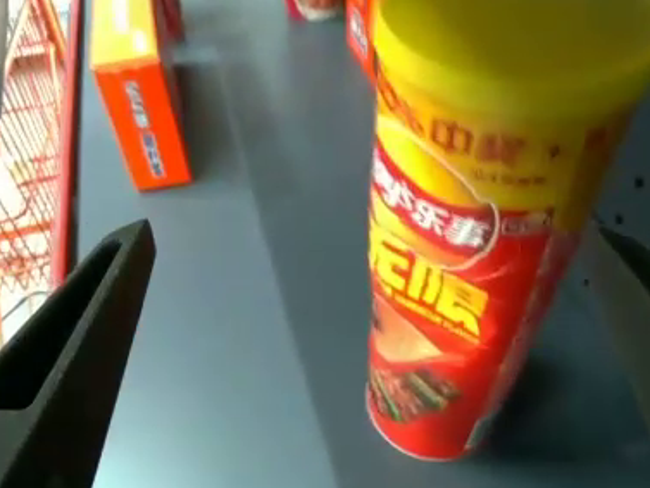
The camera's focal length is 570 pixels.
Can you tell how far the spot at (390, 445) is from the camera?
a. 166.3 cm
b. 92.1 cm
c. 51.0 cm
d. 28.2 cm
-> d
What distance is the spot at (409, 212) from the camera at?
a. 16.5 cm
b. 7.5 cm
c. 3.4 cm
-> a
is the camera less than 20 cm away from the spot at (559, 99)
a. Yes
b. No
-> a
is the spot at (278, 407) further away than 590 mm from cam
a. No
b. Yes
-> a
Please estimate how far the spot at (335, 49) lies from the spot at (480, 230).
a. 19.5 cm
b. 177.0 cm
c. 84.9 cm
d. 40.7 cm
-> d
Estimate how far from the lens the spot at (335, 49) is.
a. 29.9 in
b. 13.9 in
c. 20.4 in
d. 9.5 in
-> c
